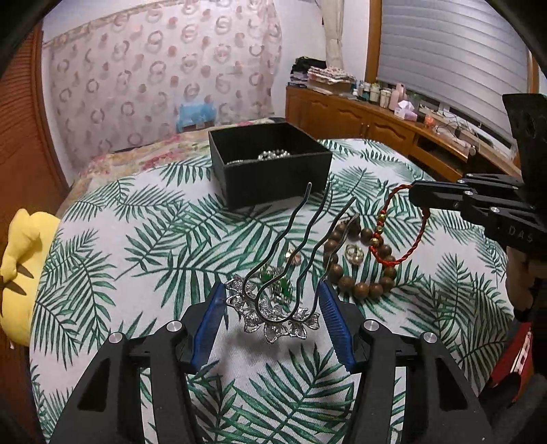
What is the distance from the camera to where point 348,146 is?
394 mm

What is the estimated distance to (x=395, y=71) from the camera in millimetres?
1169

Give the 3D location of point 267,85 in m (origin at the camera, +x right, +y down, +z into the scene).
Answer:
(-0.059, -1.507, 1.773)

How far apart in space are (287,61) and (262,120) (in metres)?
1.04

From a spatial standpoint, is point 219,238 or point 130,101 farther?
point 130,101

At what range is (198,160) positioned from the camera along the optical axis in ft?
1.03

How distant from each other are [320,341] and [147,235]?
0.20 m

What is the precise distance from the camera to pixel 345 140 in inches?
16.24

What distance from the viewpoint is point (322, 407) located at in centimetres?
10.1

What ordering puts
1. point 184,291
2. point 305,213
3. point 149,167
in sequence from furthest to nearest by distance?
point 149,167 > point 305,213 > point 184,291

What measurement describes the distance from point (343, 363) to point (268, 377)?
0.07 meters

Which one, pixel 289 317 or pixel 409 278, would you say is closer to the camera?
pixel 289 317

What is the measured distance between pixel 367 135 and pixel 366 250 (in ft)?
4.61

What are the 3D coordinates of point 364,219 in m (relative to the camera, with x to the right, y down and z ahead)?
(0.108, -0.016, 0.232)

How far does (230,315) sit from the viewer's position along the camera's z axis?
0.487ft

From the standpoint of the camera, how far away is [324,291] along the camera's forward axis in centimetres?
10.8

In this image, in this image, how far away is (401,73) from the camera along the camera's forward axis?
3.700 ft

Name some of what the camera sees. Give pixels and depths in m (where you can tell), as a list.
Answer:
- yellow plush toy [24,266]
- white cloth [137,239]: 0.195 m
- red braided cord [403,225]
- silver flowered comb [274,318]: 0.127 m
- black box [270,178]: 0.219 m
